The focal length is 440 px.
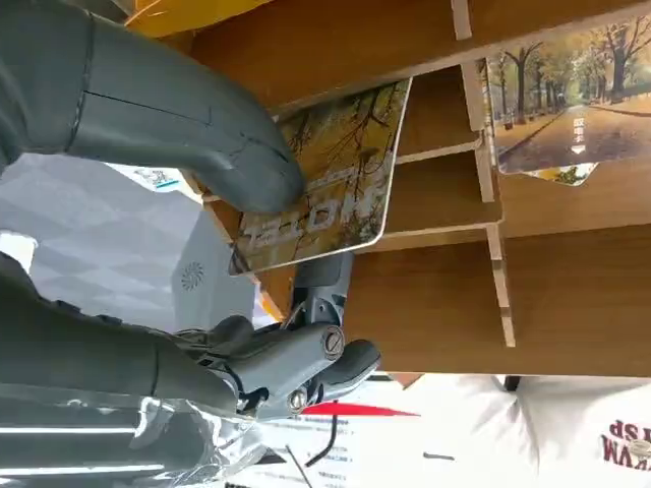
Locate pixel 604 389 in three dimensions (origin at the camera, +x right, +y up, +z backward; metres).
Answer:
(0.417, -0.220, -0.693)

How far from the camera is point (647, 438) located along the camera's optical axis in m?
0.67

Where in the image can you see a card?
[329,199]

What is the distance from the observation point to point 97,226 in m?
2.38

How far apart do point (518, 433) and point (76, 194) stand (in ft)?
6.83

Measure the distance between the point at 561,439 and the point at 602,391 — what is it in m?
0.10

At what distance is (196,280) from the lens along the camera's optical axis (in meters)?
1.35

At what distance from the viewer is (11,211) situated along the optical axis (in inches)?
88.90

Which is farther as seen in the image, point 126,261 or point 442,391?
point 126,261

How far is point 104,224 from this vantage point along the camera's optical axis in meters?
2.35

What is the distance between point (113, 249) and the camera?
2722mm

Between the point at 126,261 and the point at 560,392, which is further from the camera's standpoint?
the point at 126,261

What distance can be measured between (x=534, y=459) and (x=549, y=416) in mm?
68

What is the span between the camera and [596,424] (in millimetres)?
677

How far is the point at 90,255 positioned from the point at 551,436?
9.610 ft

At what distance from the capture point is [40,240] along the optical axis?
8.649 ft

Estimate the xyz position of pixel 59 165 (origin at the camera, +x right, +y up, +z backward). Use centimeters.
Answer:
(-113.3, 33.6, -177.5)
